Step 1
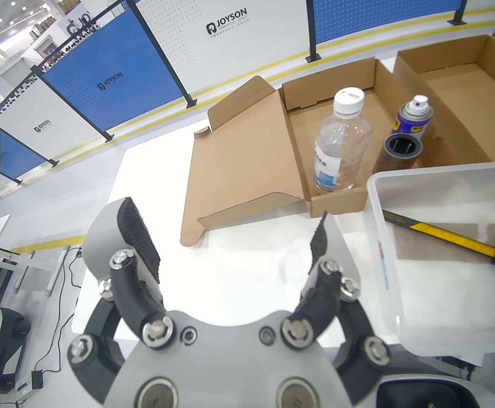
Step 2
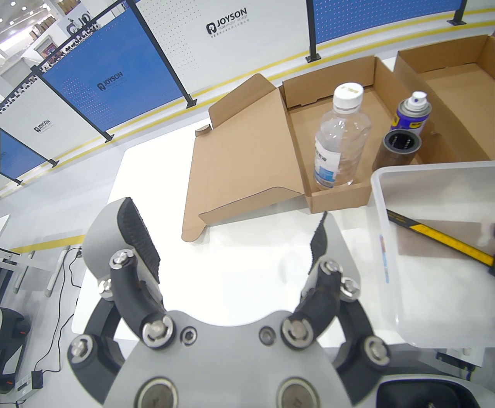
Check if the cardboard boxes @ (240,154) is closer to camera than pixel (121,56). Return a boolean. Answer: True
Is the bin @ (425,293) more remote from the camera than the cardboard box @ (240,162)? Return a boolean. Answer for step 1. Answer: False
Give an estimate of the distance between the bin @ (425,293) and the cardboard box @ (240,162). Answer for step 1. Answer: About 0.37 m.
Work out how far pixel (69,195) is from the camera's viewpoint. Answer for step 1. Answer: About 2.30 m.
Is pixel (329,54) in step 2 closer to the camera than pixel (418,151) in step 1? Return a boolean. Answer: False
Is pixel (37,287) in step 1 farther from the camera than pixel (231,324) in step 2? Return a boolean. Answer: True
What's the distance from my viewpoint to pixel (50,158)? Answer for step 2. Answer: About 2.98 m.
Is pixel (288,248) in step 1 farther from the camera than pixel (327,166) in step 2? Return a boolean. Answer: True
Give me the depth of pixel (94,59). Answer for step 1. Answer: About 1.88 m.
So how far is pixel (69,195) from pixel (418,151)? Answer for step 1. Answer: About 3.16 m.
